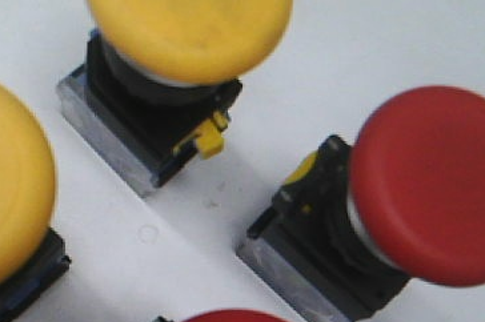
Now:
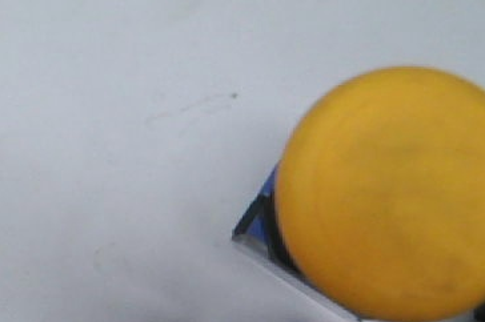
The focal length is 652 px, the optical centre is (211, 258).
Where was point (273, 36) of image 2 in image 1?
out of view
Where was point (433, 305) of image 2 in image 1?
[188, 57]
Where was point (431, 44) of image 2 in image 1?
hidden
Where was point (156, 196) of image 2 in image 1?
out of view
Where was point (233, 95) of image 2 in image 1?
out of view
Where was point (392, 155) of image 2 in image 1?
out of view
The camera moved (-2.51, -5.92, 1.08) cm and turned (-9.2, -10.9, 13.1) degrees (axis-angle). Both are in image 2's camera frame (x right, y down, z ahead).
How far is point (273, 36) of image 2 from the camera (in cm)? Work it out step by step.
In image 1: out of view, so can't triangulate
Depth ≈ 17.4 cm
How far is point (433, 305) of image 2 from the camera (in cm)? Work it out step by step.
In image 1: (188, 57)
Lens distortion: small
Corrected for the turn = (188, 57) rotated by (9.2, 10.9, -13.1) degrees = (253, -69)
Parallax in y = -69 − 305 = -374 px
Pixels from centre = -69 − 258 = -327 px
Depth = (focal length × move down − pixels from centre × move ahead) / parallax = (652 × (-5.92) − (-327) × 1.08) / (-374) = (-3859.84 − (-353.16)) / (-374) = -3506.68 / (-374) = 9.4 cm
